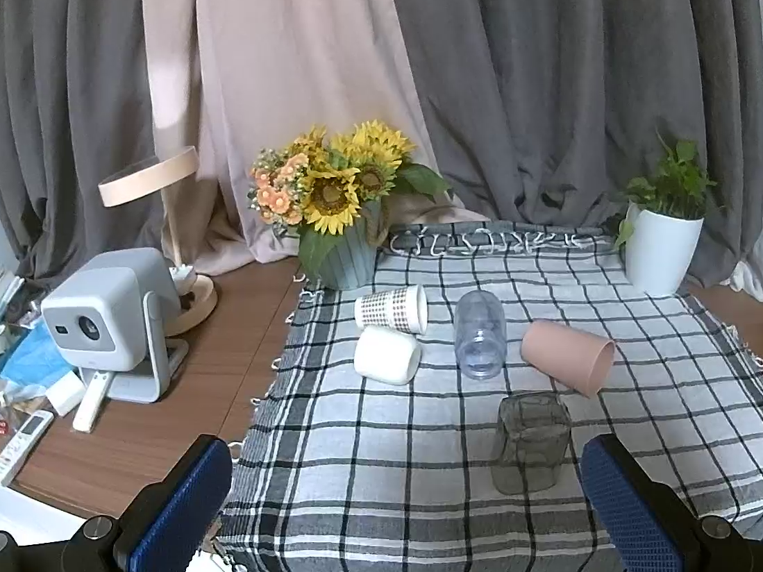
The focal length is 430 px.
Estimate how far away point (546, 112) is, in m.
0.670
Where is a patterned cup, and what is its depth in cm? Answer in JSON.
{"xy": [391, 309], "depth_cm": 58.6}
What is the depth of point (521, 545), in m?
0.341
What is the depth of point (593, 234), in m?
0.796
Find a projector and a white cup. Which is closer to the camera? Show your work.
Projector: pixel (103, 325), depth ~ 42.8 cm
White cup: pixel (387, 354), depth ~ 50.3 cm
Comparison: 42.8 < 50.3
Closer: projector
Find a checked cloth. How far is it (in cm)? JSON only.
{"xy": [412, 470], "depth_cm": 42.2}
